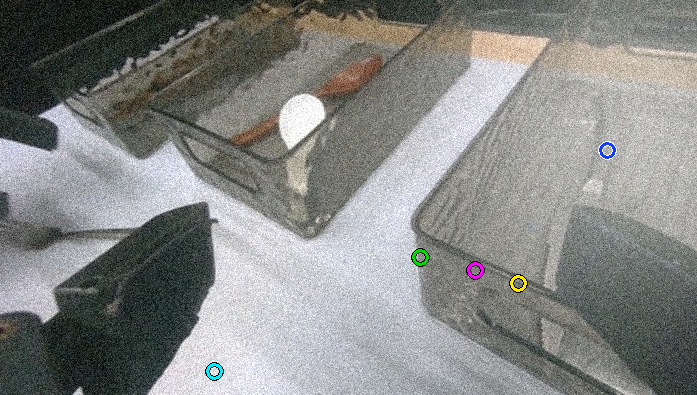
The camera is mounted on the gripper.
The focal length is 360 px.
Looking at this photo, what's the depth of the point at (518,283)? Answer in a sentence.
It's about 12.3 cm away.
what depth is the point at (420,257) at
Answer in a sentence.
It's about 15.9 cm away.
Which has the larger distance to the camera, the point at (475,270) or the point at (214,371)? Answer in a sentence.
I'd go with the point at (214,371).
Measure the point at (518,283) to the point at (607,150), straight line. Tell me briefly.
Best guess: 19.0 cm.
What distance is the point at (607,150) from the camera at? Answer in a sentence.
It's roughly 25.1 cm from the lens.
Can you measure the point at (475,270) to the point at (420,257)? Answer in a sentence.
That's roughly 2.9 cm.
